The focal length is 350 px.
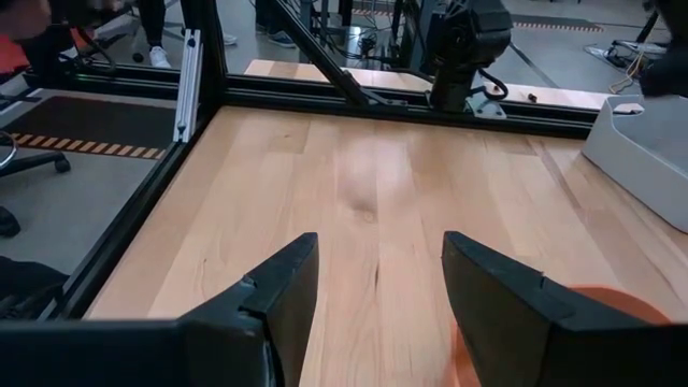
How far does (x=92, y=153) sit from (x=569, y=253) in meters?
1.963

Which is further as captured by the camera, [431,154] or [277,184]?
[431,154]

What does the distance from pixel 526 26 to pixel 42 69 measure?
4723 mm

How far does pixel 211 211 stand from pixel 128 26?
126.85 inches

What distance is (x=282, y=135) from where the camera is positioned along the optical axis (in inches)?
18.82

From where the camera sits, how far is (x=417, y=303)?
11.76 inches

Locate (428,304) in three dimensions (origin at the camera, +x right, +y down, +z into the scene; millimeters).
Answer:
(73, 96, 299)

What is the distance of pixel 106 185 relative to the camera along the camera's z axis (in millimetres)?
1510

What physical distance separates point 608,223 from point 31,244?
5.562ft

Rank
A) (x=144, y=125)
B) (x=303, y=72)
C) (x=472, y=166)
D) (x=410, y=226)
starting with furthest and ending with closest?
(x=144, y=125), (x=303, y=72), (x=472, y=166), (x=410, y=226)

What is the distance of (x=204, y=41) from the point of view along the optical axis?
0.463m

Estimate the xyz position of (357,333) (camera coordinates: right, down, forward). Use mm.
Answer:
(12, 111, 274)

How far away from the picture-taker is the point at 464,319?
90mm

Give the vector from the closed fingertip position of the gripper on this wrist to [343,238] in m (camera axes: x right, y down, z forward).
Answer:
(-0.010, 0.027, 0.239)

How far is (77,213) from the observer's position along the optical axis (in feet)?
4.565

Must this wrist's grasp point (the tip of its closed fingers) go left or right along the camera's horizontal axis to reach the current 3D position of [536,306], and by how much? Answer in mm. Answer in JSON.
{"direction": "right", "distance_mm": 24}

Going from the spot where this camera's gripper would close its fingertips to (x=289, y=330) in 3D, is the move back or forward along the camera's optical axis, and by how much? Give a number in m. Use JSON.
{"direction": "back", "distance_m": 0.035}

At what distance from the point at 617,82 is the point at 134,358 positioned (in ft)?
12.858

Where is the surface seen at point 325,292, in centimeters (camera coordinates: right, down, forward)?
(-1.5, 8.6, 29.9)

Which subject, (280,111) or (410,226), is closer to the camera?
(410,226)

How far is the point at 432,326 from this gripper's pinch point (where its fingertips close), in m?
0.207

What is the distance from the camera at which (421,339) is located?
0.902ft

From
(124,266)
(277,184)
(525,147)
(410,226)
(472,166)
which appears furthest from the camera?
(525,147)

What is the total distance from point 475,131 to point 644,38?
412.6 centimetres

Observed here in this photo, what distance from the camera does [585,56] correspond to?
3.411 m

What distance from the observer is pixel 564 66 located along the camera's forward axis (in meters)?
3.183

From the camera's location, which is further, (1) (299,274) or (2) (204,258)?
(2) (204,258)
